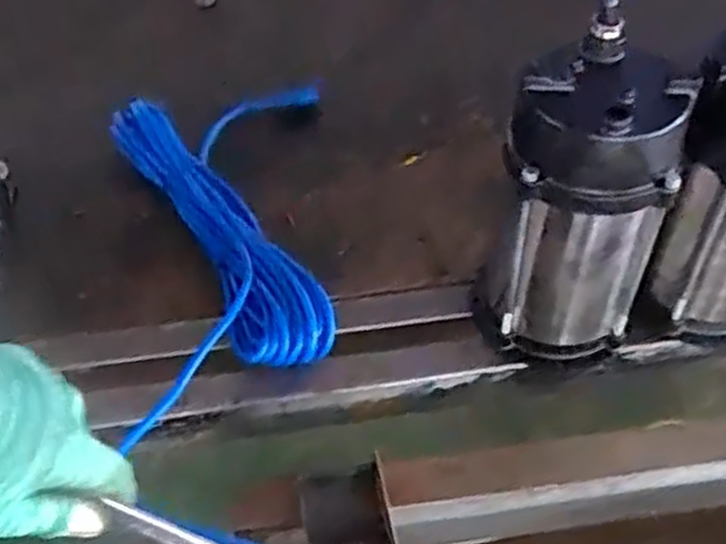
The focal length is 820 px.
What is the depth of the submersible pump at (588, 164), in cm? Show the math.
Endpoints: (614, 7), (547, 359)
Physical size: about 28.7 cm
Size in the image = sqrt((614 - 547)^2 + (359 - 7)^2) = 358 px
Depth = focal length * physical size / size in the image = 820 * 28.7 / 358 = 65.7 cm
